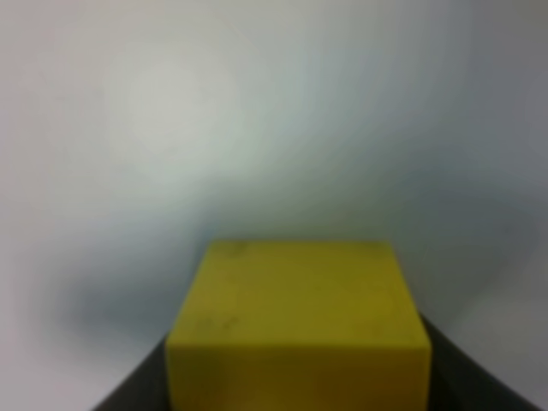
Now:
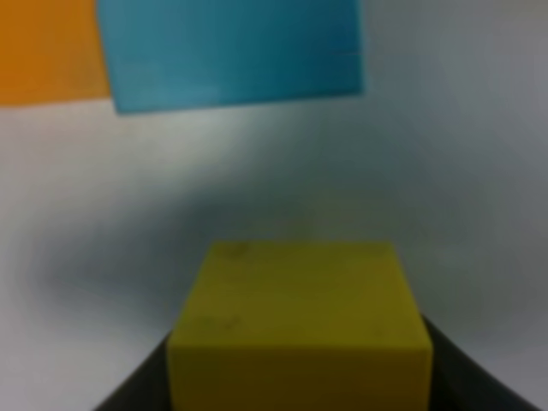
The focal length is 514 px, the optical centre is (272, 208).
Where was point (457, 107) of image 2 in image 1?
out of view
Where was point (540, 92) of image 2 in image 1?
out of view
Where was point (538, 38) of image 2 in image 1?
out of view
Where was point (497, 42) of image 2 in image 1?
out of view
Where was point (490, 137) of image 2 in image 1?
out of view
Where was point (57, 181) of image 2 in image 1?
out of view
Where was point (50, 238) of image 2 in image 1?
out of view
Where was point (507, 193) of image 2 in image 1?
out of view
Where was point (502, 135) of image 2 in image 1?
out of view
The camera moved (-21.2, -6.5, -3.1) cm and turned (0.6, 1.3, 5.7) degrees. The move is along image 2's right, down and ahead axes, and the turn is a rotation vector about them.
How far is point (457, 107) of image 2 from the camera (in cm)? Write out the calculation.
In image 1: out of view, so can't triangulate
Depth ≈ 10.3 cm
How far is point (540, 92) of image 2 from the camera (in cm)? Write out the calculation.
In image 1: out of view, so can't triangulate
Depth ≈ 10.1 cm
